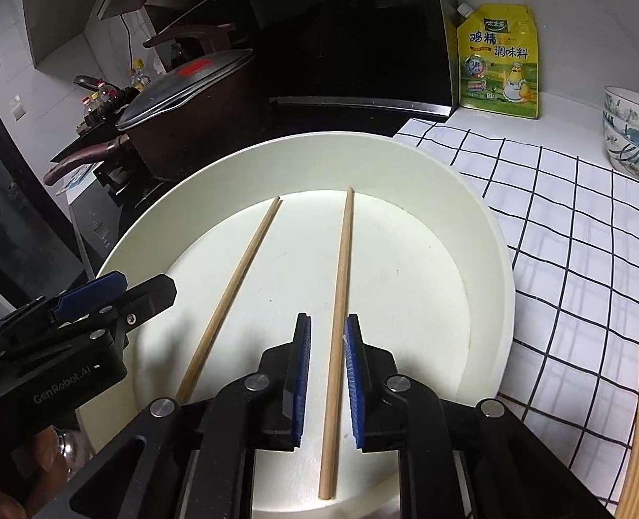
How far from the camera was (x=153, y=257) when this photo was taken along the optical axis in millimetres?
255

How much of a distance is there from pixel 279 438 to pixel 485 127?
1.378 ft

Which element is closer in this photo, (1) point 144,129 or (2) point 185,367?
(2) point 185,367

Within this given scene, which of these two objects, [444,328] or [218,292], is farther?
[218,292]

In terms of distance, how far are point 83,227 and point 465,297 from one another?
707 millimetres

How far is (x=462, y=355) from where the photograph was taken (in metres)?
0.15

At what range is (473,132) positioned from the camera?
30.9 centimetres

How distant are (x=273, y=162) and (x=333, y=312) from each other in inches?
6.03

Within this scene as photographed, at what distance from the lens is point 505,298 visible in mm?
109

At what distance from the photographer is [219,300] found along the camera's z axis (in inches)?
8.97

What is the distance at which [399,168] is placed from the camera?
0.699 ft

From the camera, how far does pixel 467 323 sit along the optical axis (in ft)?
0.54

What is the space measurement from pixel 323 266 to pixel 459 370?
119 millimetres

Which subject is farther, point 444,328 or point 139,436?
point 444,328

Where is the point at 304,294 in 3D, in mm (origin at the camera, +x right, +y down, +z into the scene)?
(-11, 24, 211)

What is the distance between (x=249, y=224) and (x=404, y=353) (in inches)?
7.20

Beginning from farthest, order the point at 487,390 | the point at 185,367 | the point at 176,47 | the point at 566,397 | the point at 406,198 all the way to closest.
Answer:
the point at 176,47 → the point at 406,198 → the point at 185,367 → the point at 566,397 → the point at 487,390

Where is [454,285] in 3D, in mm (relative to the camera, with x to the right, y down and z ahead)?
(87, 17, 182)

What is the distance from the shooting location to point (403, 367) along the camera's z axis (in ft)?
0.52

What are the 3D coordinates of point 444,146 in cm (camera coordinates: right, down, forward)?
(14.3, -13.0, 31.0)

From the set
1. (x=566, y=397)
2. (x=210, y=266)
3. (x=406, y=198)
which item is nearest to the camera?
(x=566, y=397)

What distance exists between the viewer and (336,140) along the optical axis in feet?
0.78

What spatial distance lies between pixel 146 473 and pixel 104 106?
57.0cm
